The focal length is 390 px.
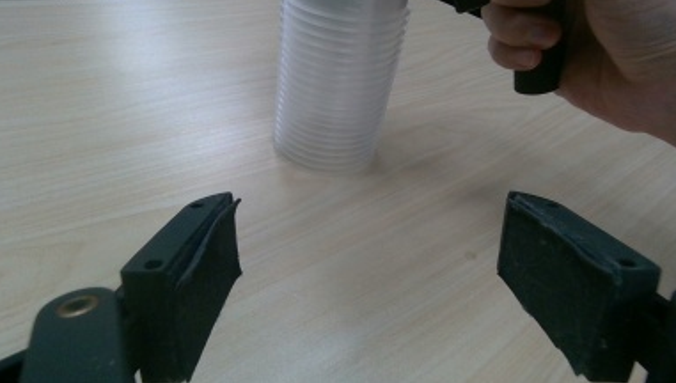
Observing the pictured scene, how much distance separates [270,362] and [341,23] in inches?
6.27

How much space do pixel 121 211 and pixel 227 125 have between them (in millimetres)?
99

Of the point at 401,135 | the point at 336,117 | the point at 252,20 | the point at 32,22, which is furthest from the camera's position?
the point at 252,20

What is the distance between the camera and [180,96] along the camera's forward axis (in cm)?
28.9

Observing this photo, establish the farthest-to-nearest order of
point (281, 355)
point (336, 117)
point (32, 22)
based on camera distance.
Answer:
point (32, 22), point (336, 117), point (281, 355)

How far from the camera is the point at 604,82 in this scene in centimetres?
20.1

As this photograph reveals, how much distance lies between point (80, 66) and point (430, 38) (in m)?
0.370

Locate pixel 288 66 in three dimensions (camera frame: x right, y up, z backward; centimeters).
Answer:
(-2.8, 7.0, -21.7)

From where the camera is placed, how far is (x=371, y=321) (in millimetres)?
175

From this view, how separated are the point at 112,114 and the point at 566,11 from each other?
28.3 cm

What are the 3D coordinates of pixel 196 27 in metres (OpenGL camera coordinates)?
(-0.145, 0.168, -0.390)

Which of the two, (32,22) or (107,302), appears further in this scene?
(32,22)

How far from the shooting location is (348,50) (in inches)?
7.84

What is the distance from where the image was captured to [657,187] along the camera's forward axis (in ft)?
0.977

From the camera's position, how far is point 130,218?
19.7 centimetres

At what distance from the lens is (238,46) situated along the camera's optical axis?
0.370 metres

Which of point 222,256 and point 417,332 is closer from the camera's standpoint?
point 222,256

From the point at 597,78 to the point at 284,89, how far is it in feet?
0.559

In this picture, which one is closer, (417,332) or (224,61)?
(417,332)

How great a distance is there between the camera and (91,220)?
0.192 meters

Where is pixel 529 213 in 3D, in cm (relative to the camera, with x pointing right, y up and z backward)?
(4.3, -0.5, -8.8)

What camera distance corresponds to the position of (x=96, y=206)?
199 mm

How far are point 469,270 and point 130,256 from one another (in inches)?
6.74
